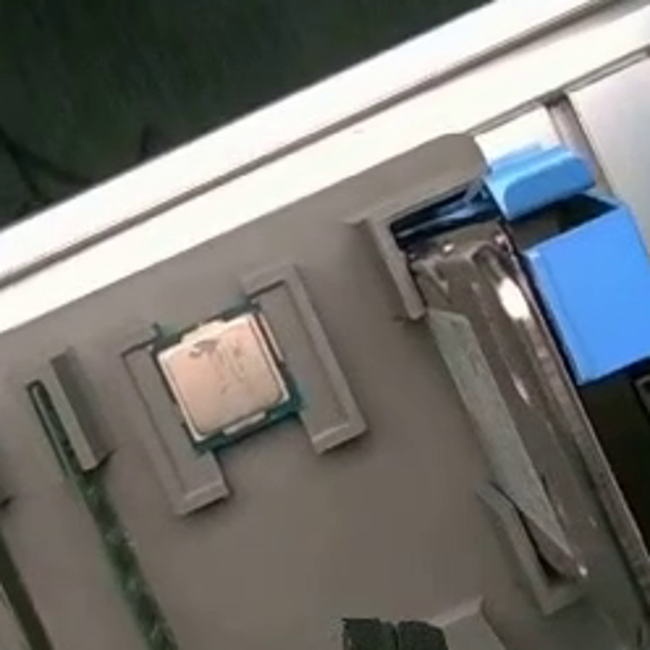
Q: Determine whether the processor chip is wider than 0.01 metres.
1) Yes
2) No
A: 1)
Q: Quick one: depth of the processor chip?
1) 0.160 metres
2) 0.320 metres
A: 2)
